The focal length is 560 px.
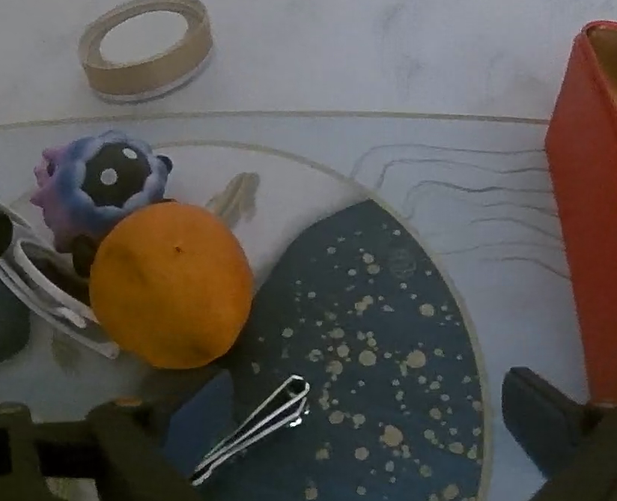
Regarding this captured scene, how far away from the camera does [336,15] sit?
1.027 ft

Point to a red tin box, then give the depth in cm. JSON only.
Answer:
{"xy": [615, 215], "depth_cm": 15.9}

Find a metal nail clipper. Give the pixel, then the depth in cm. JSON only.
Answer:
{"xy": [254, 428], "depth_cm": 16.5}

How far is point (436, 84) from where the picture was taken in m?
0.27

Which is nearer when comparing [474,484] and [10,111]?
[474,484]

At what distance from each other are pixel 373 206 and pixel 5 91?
0.24m

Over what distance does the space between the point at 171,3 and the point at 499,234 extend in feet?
0.73

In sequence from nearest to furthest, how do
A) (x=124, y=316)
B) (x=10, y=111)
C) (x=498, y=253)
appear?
(x=124, y=316) < (x=498, y=253) < (x=10, y=111)

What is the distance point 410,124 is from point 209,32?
0.12m

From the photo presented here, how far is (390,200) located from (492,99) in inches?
3.39

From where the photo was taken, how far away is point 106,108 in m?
0.28

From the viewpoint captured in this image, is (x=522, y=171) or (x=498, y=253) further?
(x=522, y=171)

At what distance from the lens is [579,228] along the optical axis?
0.19m

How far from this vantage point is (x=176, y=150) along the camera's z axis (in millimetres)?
255

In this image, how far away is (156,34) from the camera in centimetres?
28.3

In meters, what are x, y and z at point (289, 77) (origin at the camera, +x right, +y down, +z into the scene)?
(-0.011, -0.089, 0.280)

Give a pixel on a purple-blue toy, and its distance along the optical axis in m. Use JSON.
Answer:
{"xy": [100, 185], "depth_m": 0.186}

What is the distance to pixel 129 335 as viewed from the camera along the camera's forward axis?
15.9 centimetres

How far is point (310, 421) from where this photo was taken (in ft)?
0.58

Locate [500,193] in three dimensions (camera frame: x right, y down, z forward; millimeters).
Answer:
(81, -24, 225)
